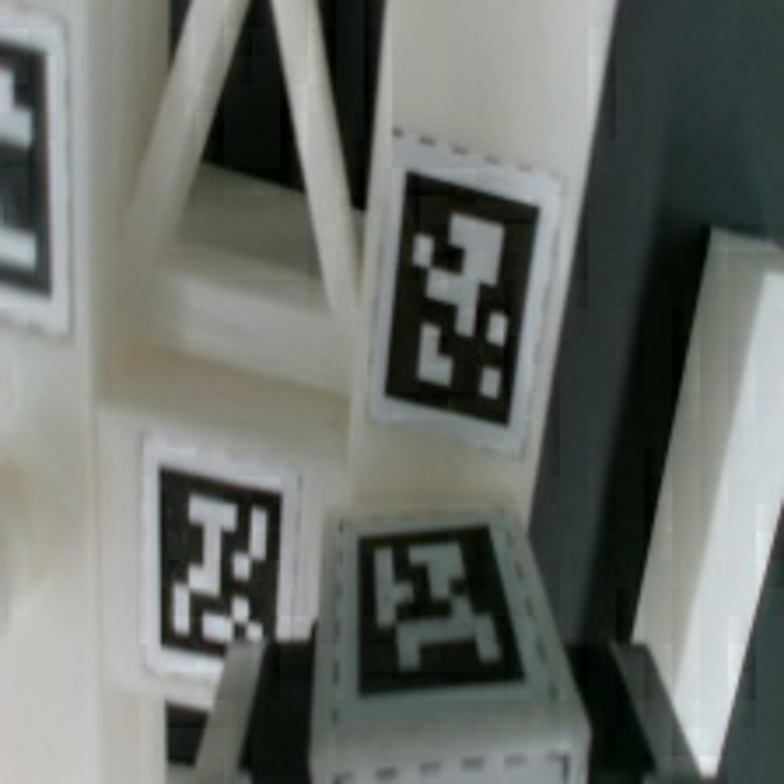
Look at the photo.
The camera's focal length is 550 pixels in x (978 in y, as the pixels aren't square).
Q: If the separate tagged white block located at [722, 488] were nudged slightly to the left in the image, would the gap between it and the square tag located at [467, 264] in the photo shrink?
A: yes
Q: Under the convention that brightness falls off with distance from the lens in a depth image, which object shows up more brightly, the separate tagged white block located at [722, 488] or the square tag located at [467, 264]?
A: the square tag
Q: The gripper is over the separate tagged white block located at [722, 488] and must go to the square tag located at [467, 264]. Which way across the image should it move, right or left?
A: left
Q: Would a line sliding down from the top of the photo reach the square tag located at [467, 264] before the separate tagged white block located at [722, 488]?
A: yes
